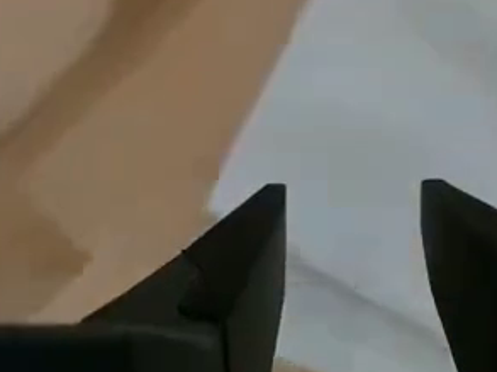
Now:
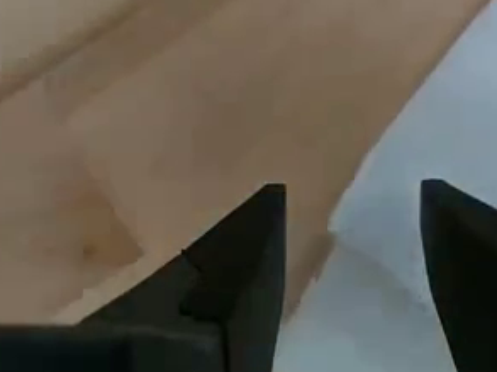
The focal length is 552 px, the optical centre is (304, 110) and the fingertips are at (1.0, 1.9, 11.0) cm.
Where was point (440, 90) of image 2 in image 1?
[274, 105]
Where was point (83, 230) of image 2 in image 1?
[42, 250]
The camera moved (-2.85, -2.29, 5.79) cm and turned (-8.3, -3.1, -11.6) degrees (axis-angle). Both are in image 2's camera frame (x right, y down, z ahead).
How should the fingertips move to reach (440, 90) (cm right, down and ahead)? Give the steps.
Same point in image 1: (274, 105)
Lens distortion: small
Corrected for the turn = (274, 105) rotated by (8.3, 3.1, 11.6) degrees = (313, 22)
Shift in x = 313 - 440 = -127 px
Pixels from centre = 313 - 304 = 9 px
Depth = (focal length * move right - pixels from centre * move ahead) / shift = (552 * (-2.85) - 9 * 5.79) / (-127) = (-1573.2 - 52.11) / (-127) = -1625.31 / (-127) = 12.8 cm
Right of the camera = (x - centre x) * depth / focal length = (440 - 304) * 12.8 / 552 = 3.2 cm
Down from the camera = (y - centre y) * depth / focal length = (90 - 110) * 12.8 / 552 = -0.5 cm
From the fingertips = (right, down, depth) - fingertips = (3.2, -0.5, 12.8) - (1.0, 1.9, 11.0) = (2.2, -2.4, 1.8) cm
Between the fingers? no
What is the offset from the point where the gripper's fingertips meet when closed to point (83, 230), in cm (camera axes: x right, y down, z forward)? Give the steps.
Same point in image 1: (42, 250)
Lens distortion: small
Corrected for the turn = (42, 250) rotated by (8.3, 3.1, 11.6) degrees = (68, 116)
Shift in y = 116 - 230 = -114 px
Pixels from centre = 116 - 110 = 6 px
Depth = (focal length * move down - pixels from centre * move ahead) / shift = (552 * (-2.29) - 6 * 5.79) / (-114) = (-1264.08 - 34.74) / (-114) = -1298.82 / (-114) = 11.4 cm
Right of the camera = (x - centre x) * depth / focal length = (83 - 304) * 11.4 / 552 = -4.6 cm
Down from the camera = (y - centre y) * depth / focal length = (230 - 110) * 11.4 / 552 = 2.5 cm
From the fingertips = (right, down, depth) - fingertips = (-4.6, 2.5, 11.4) - (1.0, 1.9, 11.0) = (-5.6, 0.6, 0.4) cm
Between the fingers? no
